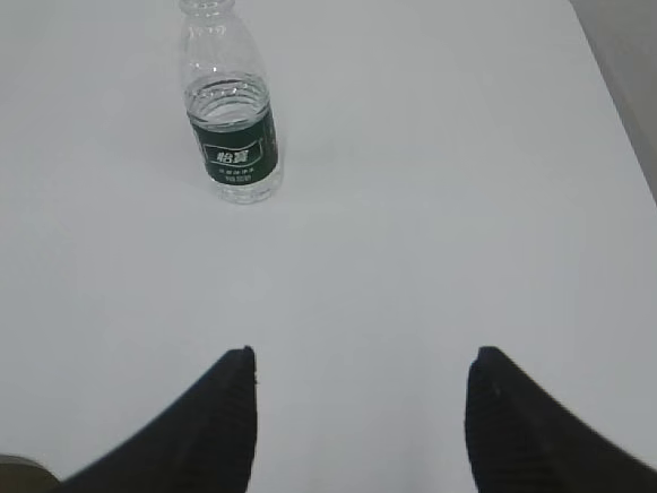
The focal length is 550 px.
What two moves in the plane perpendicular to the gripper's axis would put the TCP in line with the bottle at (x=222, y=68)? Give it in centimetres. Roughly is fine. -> left by 8 cm, up by 3 cm
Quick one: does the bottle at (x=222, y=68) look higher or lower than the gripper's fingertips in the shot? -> higher
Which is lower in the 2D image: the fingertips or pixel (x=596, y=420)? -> pixel (x=596, y=420)
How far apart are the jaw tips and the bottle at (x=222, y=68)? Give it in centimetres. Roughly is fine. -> 30 cm
